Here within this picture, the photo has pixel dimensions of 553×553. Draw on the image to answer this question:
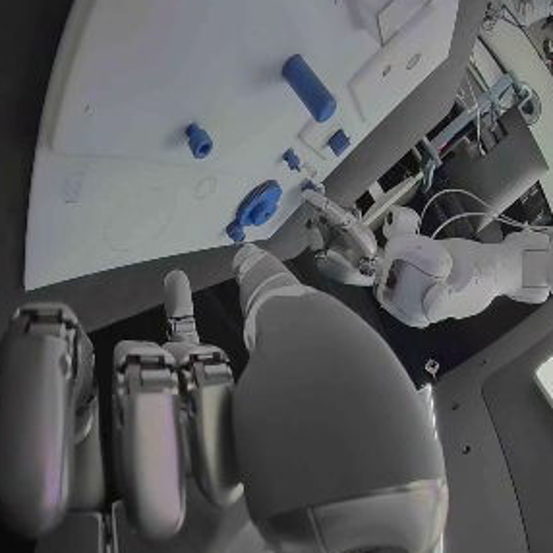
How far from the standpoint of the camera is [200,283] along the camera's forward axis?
42.2 cm

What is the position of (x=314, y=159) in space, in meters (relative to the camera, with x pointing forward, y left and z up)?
(0.329, -0.050, 0.122)

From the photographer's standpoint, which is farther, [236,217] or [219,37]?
[236,217]

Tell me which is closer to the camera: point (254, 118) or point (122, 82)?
point (122, 82)

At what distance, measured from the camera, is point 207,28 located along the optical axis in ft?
0.318

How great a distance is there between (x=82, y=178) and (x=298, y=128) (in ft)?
0.639

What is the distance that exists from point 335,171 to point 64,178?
401 mm

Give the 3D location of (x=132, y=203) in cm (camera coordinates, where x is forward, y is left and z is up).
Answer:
(16.9, 10.3, 4.5)

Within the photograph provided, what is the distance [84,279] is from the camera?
192 mm

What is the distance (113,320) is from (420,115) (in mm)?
631

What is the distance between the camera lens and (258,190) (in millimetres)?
288

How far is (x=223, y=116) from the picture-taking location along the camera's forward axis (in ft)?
0.499

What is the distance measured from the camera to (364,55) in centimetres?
20.5

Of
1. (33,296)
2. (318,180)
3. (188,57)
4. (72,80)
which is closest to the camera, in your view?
(72,80)

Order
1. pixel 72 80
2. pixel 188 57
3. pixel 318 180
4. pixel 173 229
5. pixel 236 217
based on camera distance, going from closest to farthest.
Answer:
pixel 72 80 → pixel 188 57 → pixel 173 229 → pixel 236 217 → pixel 318 180

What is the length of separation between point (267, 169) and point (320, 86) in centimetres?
13.4

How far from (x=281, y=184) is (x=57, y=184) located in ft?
0.844

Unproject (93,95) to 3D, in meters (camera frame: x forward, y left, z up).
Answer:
(0.082, 0.073, 0.063)

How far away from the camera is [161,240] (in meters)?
0.234

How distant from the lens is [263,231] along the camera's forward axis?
424 millimetres

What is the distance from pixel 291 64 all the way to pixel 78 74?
0.120 meters

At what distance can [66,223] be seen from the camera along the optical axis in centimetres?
13.2
